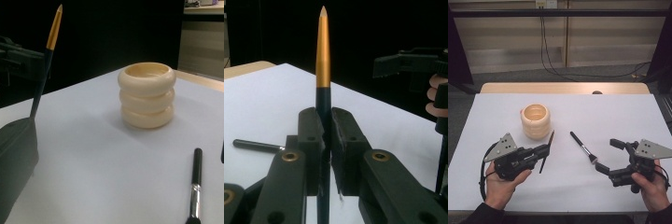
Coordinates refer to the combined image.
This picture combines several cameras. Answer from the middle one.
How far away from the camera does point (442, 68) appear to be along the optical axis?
26.5 centimetres

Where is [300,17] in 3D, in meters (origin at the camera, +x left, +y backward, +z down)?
(0.204, -1.156, -0.551)

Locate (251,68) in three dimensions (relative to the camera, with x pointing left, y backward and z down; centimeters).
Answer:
(27.1, -61.8, -14.0)

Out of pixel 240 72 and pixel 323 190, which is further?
pixel 240 72

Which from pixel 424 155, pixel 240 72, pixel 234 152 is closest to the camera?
pixel 234 152

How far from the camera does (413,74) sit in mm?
294

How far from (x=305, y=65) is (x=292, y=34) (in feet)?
0.70

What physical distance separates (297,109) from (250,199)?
0.38 metres

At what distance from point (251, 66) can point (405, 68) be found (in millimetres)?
512

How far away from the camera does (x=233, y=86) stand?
45.4 cm

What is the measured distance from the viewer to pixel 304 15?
3.737ft

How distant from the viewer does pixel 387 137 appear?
426 mm

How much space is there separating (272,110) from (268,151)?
12.7cm

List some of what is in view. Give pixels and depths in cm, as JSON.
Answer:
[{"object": "held brush", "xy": [322, 56], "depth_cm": 8.6}]

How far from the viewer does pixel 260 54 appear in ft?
4.83

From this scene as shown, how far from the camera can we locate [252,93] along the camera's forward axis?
0.45 m

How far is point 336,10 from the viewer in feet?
3.37

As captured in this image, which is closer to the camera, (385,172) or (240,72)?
(385,172)
